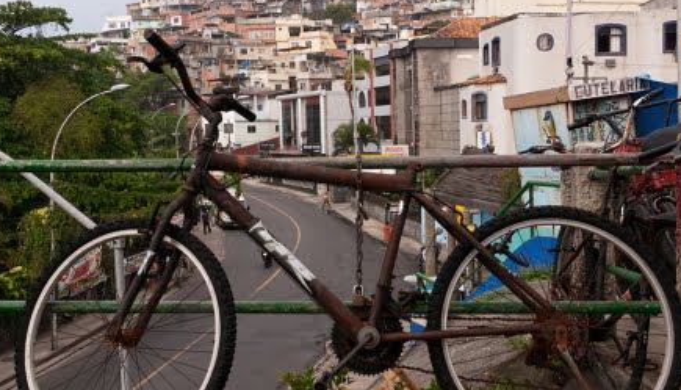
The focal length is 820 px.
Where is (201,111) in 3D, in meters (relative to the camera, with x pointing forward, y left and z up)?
(3.30, 0.56, 0.34)

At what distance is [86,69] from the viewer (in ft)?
125

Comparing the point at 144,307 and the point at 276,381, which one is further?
the point at 276,381

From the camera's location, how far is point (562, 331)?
3301 mm

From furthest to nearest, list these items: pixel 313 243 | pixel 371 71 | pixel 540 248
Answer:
1. pixel 371 71
2. pixel 313 243
3. pixel 540 248

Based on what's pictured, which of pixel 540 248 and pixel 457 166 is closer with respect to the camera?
pixel 457 166

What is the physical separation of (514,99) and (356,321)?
20.9 m

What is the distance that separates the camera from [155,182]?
102 ft

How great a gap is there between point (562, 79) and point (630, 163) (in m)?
36.3

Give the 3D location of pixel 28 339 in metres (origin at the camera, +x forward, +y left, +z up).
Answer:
(3.21, 1.23, -0.57)

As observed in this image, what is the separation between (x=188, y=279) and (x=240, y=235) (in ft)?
1.28

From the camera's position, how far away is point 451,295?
10.8 feet

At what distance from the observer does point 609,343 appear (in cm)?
438

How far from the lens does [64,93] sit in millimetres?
34537

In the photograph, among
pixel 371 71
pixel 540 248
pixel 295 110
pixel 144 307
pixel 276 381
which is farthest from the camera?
pixel 295 110

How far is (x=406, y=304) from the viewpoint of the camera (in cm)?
339

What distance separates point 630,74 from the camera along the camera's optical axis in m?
37.8

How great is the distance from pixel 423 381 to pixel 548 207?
411 cm

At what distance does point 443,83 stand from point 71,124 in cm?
2500

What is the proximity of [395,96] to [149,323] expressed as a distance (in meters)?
53.8

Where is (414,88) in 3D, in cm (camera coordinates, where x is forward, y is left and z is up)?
(5234, -467, 677)

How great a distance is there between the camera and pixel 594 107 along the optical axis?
20181 mm

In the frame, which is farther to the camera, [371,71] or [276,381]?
[371,71]
